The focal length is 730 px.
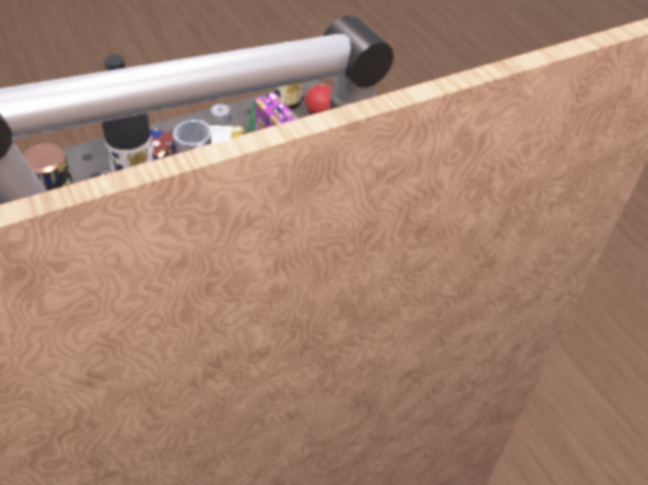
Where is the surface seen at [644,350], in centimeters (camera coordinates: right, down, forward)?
(96.0, 32.1, 223.2)

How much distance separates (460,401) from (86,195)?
0.77 meters

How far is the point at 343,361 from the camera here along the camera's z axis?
84.2 centimetres

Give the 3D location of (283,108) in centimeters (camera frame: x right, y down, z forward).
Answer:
(-7.1, -23.3, 124.8)

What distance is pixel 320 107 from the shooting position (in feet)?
4.79

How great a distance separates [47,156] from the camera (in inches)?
48.04

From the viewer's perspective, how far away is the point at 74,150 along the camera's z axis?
4.575 ft

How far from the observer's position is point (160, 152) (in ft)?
4.47

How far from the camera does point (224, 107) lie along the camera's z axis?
1476 mm

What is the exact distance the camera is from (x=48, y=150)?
123.0 cm

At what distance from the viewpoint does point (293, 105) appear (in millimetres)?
1506

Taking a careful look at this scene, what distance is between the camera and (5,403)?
60.7 cm

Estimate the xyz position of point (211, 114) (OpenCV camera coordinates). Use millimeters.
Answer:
(-230, -262, 1469)
